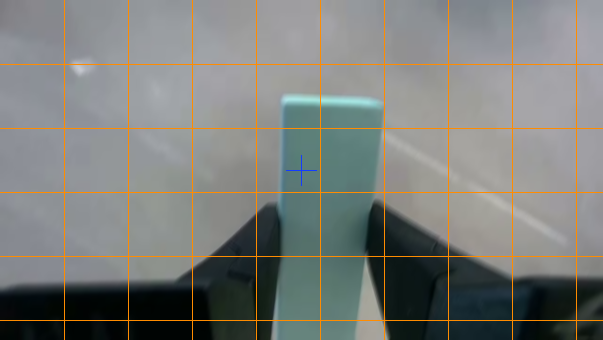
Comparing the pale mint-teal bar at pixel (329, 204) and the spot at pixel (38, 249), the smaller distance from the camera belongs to the pale mint-teal bar at pixel (329, 204).
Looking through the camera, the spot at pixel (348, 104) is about 9.1 centimetres away.
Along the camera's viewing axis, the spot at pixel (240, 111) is 16.4 centimetres out.
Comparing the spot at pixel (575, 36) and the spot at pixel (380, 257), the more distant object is the spot at pixel (575, 36).
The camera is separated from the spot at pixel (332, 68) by 16.1 centimetres.
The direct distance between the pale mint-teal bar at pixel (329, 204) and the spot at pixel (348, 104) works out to 3.1 centimetres.
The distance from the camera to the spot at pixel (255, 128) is 16.4 centimetres.
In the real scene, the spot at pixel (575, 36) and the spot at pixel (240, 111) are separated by 17.8 centimetres, point to point.
